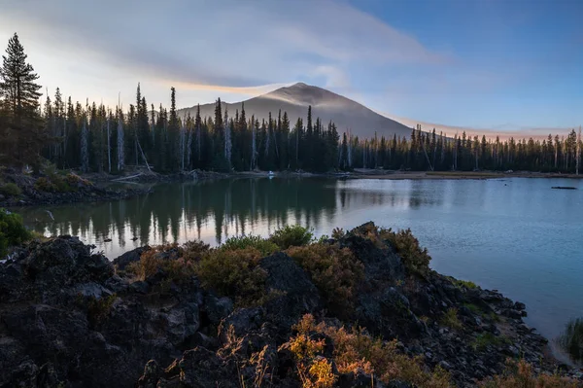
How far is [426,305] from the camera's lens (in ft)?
41.8

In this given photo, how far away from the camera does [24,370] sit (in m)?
4.31

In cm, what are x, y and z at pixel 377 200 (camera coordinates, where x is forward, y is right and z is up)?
(4759, 1091, -86)

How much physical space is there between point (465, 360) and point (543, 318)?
5.88 meters

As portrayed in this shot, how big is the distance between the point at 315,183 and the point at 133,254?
6613 cm

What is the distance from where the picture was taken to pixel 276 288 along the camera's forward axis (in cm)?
953

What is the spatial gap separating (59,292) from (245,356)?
3.21 meters

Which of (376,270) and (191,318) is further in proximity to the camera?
(376,270)

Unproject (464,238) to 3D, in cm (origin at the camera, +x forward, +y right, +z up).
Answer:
(2619, 1210, -312)

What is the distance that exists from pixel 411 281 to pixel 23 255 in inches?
461

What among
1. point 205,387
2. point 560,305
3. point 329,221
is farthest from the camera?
point 329,221

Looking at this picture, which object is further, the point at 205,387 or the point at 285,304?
the point at 285,304

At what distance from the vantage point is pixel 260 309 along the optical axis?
717cm

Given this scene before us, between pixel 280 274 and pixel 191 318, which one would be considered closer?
pixel 191 318

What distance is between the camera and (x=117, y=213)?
33.4 m

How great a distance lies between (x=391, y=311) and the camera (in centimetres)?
1118

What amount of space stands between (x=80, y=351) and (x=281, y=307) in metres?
4.67

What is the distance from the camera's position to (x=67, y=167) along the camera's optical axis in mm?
75688

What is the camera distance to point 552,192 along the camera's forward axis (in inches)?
2564

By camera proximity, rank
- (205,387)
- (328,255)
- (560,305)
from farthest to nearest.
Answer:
(560,305) > (328,255) > (205,387)

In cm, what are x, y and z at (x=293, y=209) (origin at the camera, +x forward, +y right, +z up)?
(3819, 25, -158)

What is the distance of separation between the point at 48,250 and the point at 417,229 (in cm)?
2640

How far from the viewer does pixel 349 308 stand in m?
10.4
